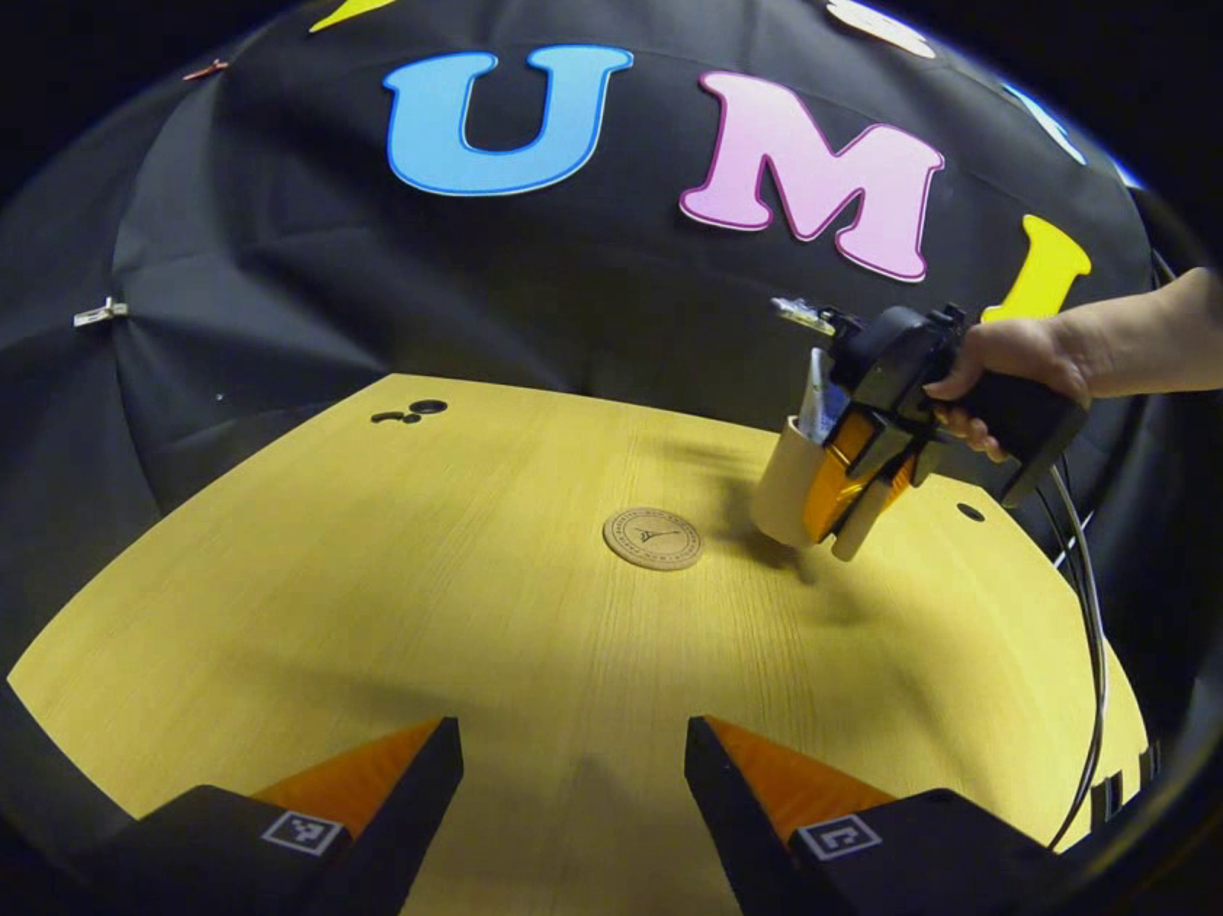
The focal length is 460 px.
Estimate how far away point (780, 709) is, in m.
0.25
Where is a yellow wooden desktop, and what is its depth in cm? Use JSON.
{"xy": [465, 627], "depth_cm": 29.0}
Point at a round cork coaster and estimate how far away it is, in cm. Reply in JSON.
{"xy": [652, 539], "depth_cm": 39.9}
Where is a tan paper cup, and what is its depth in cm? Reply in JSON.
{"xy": [782, 482], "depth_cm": 33.2}
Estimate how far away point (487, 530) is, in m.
0.38
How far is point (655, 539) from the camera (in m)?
0.40
